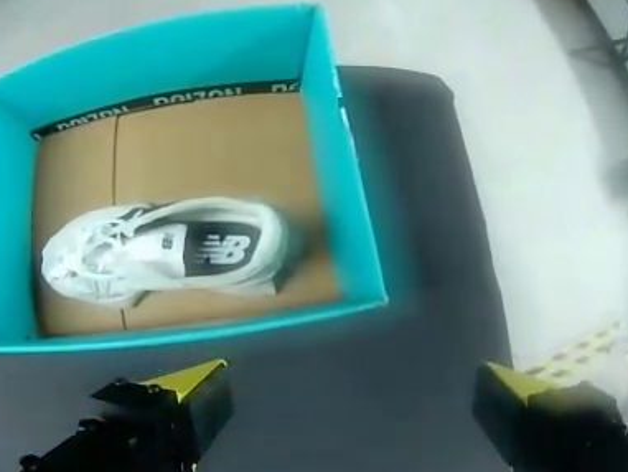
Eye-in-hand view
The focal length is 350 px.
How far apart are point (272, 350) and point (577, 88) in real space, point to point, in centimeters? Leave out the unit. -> 225.7
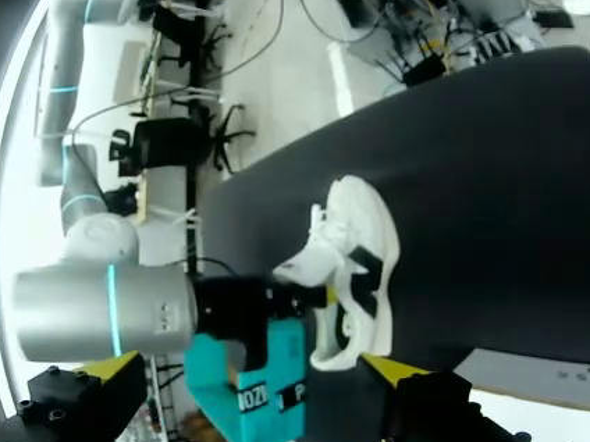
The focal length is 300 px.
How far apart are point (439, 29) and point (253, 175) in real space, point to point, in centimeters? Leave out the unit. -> 94.8
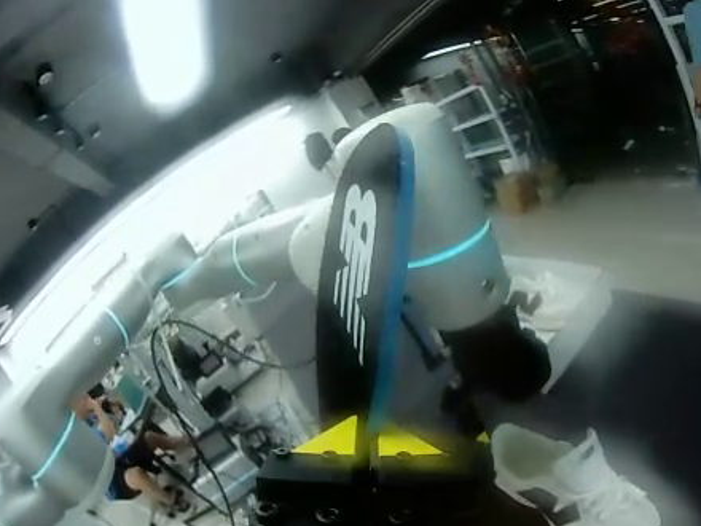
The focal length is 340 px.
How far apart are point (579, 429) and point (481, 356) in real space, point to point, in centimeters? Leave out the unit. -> 31.4
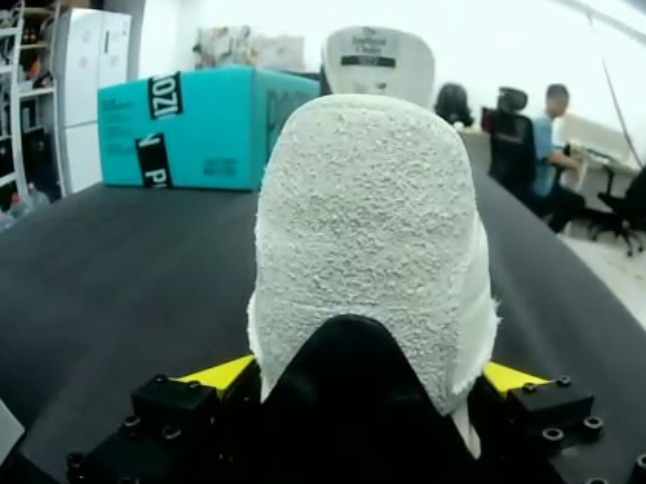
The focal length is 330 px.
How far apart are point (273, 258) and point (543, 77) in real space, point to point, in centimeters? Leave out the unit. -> 359.1
